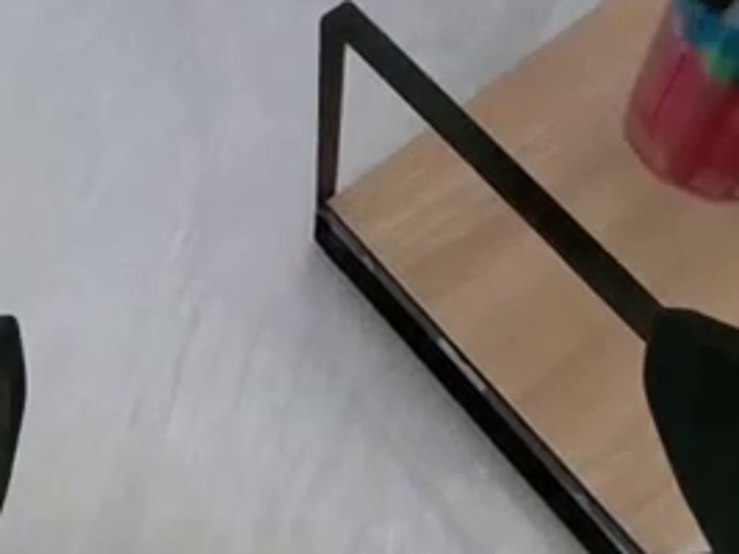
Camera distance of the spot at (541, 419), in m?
0.378 m
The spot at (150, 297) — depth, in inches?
16.9 in
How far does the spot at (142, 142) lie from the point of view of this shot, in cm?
46.3 cm
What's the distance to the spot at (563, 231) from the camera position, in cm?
25.9 cm
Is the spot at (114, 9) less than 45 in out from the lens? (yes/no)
yes
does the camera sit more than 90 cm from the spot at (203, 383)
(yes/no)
no
